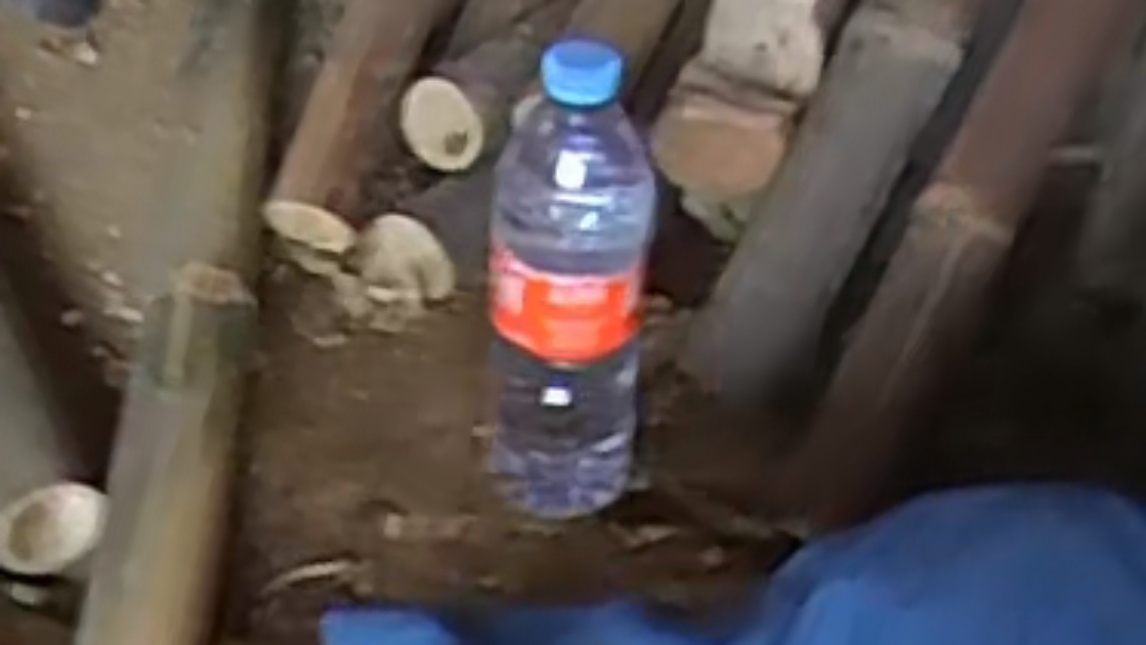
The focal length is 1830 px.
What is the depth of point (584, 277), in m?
0.798
